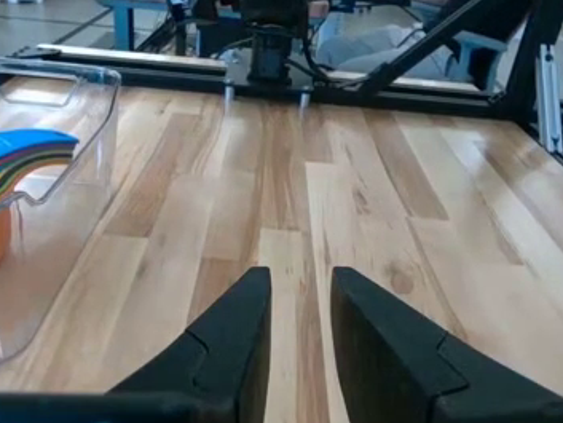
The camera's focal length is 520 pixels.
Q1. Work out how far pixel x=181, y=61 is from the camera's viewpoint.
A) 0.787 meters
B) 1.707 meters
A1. A

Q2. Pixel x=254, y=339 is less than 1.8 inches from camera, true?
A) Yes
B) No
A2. B

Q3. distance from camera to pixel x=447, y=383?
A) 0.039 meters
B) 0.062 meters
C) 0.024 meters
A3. B

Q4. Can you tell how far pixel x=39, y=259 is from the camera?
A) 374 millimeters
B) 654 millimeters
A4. A

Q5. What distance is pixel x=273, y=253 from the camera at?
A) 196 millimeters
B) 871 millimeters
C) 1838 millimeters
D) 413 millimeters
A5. D

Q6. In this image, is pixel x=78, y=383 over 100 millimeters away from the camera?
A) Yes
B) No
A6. A

